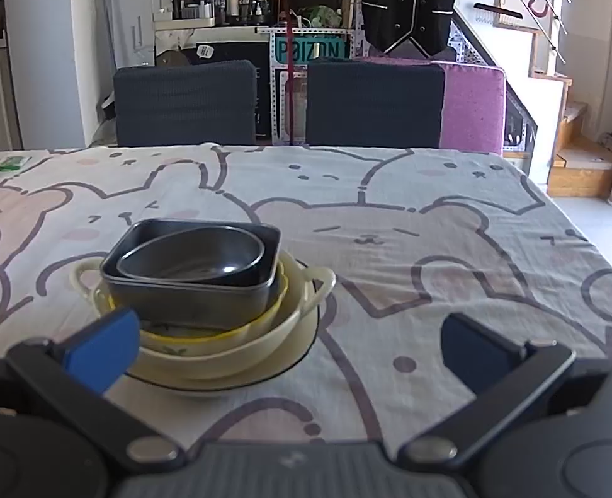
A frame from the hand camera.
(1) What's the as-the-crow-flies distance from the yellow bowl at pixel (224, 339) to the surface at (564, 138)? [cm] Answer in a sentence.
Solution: The Euclidean distance from the yellow bowl at pixel (224, 339) to the surface at (564, 138) measures 287.1 cm.
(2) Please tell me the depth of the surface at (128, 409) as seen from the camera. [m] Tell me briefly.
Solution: The depth of the surface at (128, 409) is 0.335 m.
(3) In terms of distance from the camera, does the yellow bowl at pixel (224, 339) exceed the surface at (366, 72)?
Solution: nope
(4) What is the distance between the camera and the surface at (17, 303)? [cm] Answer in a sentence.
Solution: The distance from the camera to the surface at (17, 303) is 43.3 cm.
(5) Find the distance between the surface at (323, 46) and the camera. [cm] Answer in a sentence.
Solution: From the lens, the surface at (323, 46) is about 208.8 cm away.
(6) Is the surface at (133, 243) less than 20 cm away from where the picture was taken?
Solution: nope
